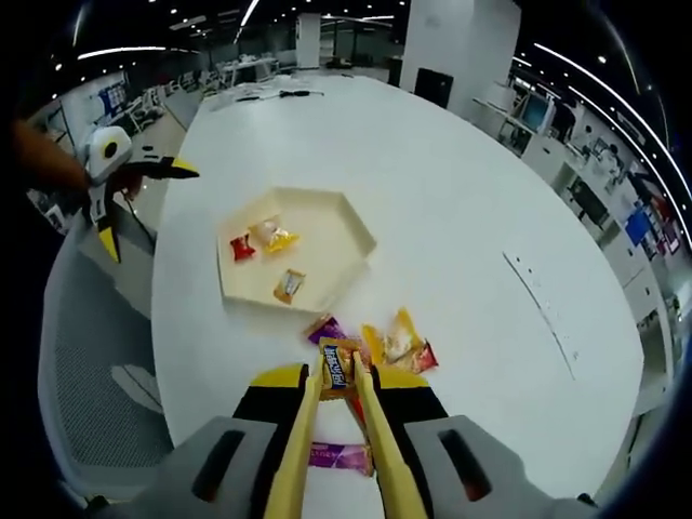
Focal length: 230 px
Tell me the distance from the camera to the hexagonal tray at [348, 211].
Around 13.1 inches

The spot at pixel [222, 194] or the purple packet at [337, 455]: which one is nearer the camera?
The purple packet at [337, 455]

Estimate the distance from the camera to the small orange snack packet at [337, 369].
Around 4.8 inches

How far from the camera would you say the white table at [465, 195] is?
Around 17.0 inches

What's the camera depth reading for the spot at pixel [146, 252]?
Around 12.2 inches

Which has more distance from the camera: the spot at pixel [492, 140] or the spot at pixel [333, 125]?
The spot at pixel [492, 140]

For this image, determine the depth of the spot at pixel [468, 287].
Around 11.8 inches

